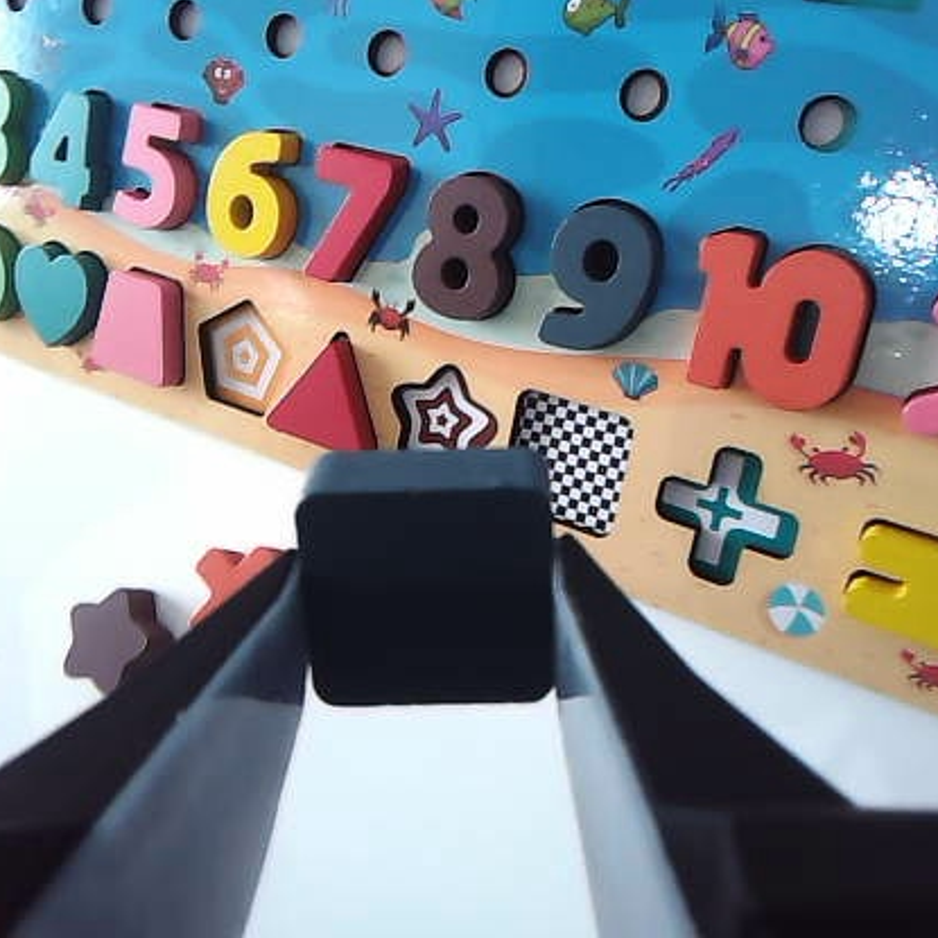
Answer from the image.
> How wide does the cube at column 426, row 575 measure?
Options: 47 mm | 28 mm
28 mm
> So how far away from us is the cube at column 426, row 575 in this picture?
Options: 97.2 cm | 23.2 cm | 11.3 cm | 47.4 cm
11.3 cm
